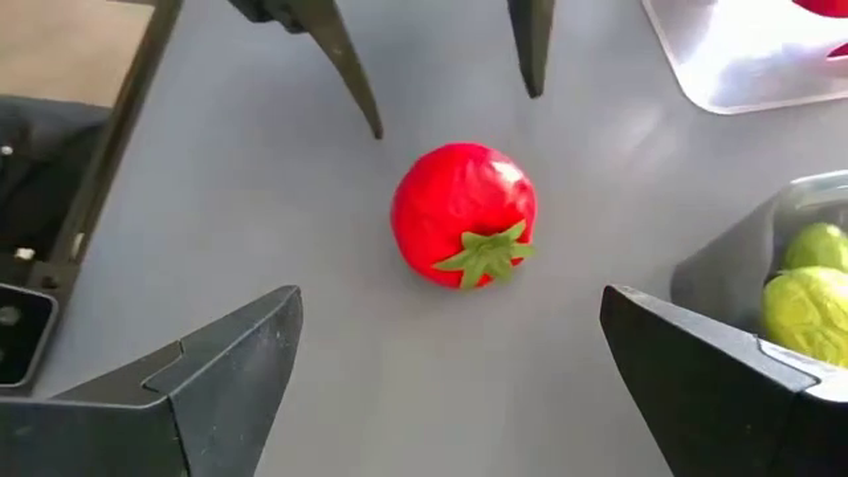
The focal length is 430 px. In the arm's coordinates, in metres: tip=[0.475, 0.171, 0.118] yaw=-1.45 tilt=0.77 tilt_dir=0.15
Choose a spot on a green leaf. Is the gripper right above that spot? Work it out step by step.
Green leaf: at (455, 264)
Spot straight below the gripper: (449, 368)
Error right in the image ≈ 0.002 m
Error up in the image ≈ 0.040 m
Image right, in the arm's axes = (cos(yaw), sin(yaw)) = (cos(-1.45), sin(-1.45)) = (0.121, -0.993)
Image up, in the arm's axes = (-sin(yaw), cos(yaw)) = (0.993, 0.121)
Move = error right × image right + error up × image up = 0.002 × (0.121, -0.993) + 0.040 × (0.993, 0.121) = (0.040, 0.003) m
New position = tip + move = (0.475, 0.171) + (0.040, 0.003) = (0.515, 0.174) m
Length of the move = √(0.040² + 0.003²) = 0.040 m
Lined up (within 0.02 m)? 0.040 ≥ 0.02, so no
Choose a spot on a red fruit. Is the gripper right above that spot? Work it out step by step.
Red fruit: at (464, 207)
Spot straight below the gripper: (449, 368)
Error right in the image ≈ 0.005 m
Error up in the image ≈ 0.060 m
Image right, in the arm's axes = (cos(yaw), sin(yaw)) = (cos(-1.45), sin(-1.45)) = (0.121, -0.993)
Image up, in the arm's axes = (-sin(yaw), cos(yaw)) = (0.993, 0.121)
Move = error right × image right + error up × image up = 0.005 × (0.121, -0.993) + 0.060 × (0.993, 0.121) = (0.060, 0.002) m
New position = tip + move = (0.475, 0.171) + (0.060, 0.002) = (0.535, 0.173) m
Length of the move = √(0.060² + 0.002²) = 0.060 m
Lined up (within 0.02 m)? 0.060 ≥ 0.02, so no
